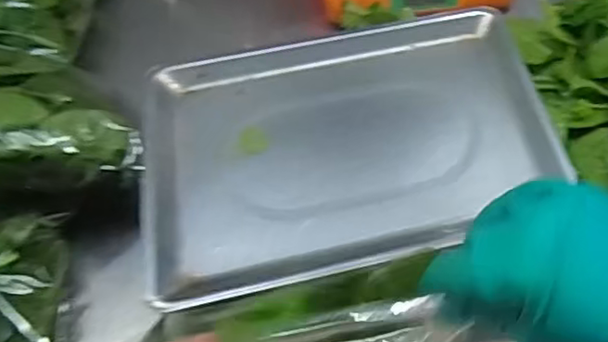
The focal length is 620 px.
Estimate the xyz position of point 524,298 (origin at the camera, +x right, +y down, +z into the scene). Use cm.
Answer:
(9.0, 5.3, 24.4)

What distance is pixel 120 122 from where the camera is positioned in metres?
0.601

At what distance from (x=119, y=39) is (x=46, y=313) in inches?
14.60

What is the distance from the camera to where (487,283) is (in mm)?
252

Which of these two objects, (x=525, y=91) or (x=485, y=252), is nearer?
(x=485, y=252)

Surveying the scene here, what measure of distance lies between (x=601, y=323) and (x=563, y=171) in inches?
10.59

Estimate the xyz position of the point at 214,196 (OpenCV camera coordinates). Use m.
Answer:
(-0.068, 0.021, 0.536)

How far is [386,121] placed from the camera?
1.801ft

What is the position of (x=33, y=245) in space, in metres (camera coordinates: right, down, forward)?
(-0.222, 0.062, 0.599)

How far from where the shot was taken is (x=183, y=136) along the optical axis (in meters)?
0.563

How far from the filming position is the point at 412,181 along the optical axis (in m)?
0.521

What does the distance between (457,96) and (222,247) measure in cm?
23.6

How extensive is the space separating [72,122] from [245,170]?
14.4cm

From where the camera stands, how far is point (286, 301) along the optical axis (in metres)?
0.357

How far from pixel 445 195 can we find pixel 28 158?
1.094 ft

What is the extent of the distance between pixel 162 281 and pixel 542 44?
0.467 meters

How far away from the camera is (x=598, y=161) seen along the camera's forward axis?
1.902 ft

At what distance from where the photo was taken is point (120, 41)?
0.828 metres

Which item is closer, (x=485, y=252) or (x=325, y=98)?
(x=485, y=252)

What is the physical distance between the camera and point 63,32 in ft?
2.434
